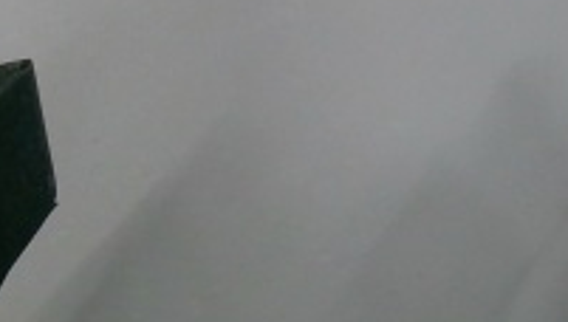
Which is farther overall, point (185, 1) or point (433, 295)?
point (185, 1)

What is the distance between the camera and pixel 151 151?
130 mm

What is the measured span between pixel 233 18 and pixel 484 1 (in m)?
0.058

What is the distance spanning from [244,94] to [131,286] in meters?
0.045

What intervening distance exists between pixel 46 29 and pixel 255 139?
57mm

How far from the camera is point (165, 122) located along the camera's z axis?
13.2cm

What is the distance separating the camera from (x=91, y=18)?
0.463ft

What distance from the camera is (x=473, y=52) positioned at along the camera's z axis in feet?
0.435

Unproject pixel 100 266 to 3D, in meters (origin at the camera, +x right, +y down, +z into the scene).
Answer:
(-0.036, 0.020, 0.123)

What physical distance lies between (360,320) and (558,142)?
0.054 metres

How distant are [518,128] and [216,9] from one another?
0.072 m

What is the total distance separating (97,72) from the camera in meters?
0.137

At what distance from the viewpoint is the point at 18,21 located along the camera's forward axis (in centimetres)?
14.2

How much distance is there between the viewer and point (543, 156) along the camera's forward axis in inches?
4.88

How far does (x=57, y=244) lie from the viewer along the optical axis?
0.409ft

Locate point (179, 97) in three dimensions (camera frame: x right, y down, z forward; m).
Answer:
(-0.023, -0.014, 0.133)

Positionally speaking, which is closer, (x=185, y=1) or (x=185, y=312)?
(x=185, y=312)

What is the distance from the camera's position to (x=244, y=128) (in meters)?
0.130

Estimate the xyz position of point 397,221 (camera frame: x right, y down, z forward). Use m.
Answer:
(0.022, 0.012, 0.122)

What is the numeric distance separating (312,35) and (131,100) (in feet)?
0.139
